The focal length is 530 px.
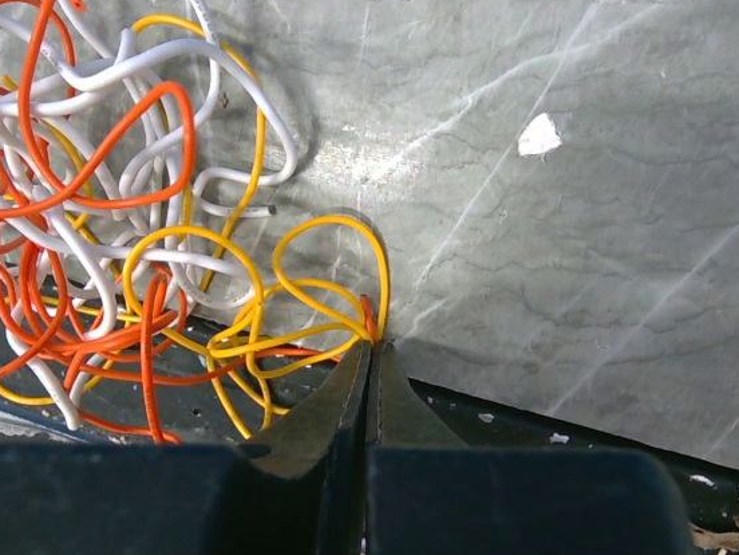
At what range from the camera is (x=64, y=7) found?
132 mm

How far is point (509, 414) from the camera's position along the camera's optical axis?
146 mm

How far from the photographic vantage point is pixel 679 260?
118mm

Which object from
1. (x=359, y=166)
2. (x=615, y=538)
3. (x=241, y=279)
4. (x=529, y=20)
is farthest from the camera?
(x=241, y=279)

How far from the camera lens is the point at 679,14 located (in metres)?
0.101

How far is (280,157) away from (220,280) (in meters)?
0.044

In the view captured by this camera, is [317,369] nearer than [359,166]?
No

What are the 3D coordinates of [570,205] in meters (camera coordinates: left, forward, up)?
(-0.047, 0.121, 0.017)

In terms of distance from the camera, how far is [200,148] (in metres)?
0.145

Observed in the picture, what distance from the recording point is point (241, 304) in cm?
15.8

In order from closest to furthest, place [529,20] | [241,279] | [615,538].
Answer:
[615,538], [529,20], [241,279]

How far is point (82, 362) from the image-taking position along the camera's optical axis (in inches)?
6.08

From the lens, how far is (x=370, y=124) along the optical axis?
0.129 metres

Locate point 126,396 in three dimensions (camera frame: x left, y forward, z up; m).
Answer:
(0.086, 0.189, -0.042)

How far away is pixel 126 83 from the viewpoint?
13.3 centimetres

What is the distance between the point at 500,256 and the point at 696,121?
0.167 ft

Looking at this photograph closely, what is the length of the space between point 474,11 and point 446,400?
100 millimetres

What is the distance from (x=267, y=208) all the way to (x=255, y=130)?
20mm

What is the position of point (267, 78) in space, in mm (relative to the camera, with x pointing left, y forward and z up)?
(25, 132, 49)

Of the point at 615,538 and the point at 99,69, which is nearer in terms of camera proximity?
the point at 615,538

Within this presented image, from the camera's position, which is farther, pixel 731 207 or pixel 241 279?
pixel 241 279

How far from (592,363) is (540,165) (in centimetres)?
5.3
